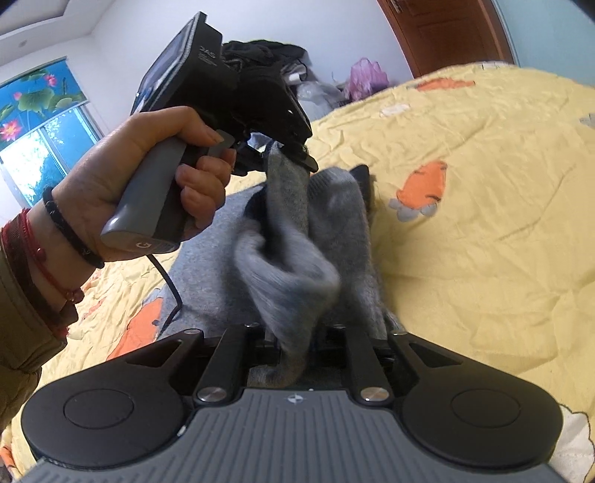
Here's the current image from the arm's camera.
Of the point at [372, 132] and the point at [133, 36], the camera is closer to the point at [372, 132].
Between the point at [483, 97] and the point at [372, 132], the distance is 0.21 metres.
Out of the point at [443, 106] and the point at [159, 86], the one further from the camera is the point at [443, 106].
